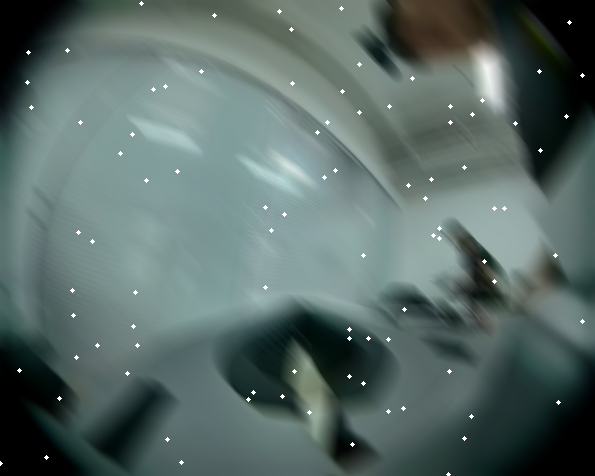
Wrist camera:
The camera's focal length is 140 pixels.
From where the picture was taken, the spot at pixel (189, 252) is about 446 millimetres away.
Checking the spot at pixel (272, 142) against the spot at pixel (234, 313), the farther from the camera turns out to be the spot at pixel (272, 142).
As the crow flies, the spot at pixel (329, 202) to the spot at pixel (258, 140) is 591 millimetres.
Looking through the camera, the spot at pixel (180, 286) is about 413 millimetres away.
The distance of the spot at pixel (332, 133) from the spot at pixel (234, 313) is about 1461 millimetres.
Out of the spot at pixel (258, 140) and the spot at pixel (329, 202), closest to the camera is the spot at pixel (258, 140).
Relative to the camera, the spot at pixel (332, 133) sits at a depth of 1051 millimetres.
